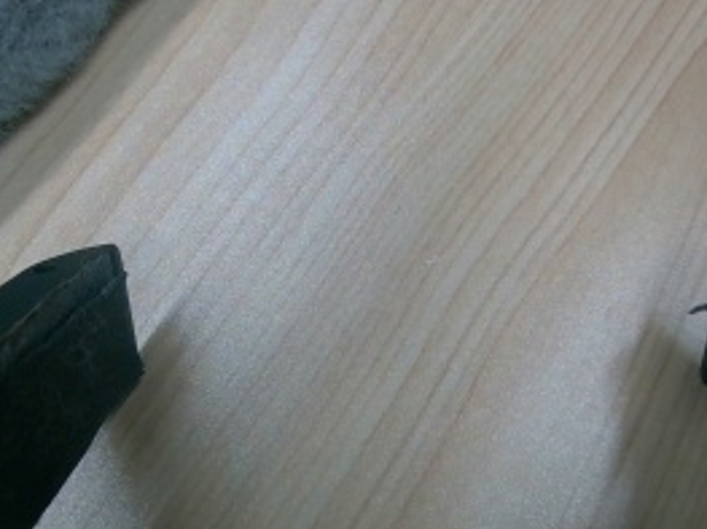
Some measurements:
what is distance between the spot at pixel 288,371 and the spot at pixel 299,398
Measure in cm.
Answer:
0.5 cm
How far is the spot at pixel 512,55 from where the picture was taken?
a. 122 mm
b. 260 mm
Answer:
a
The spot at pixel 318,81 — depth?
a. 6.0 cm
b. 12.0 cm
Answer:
b
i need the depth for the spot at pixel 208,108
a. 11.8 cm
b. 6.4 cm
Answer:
a
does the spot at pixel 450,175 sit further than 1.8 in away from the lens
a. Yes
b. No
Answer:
a
